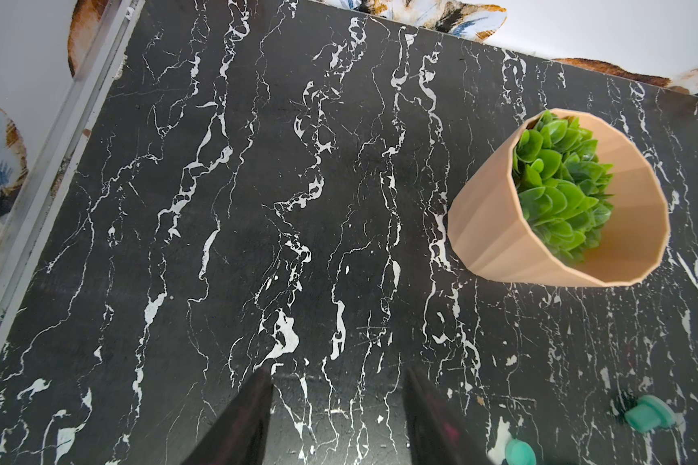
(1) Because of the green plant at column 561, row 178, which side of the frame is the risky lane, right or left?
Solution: Right
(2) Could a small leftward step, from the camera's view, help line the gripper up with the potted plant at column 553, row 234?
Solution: No
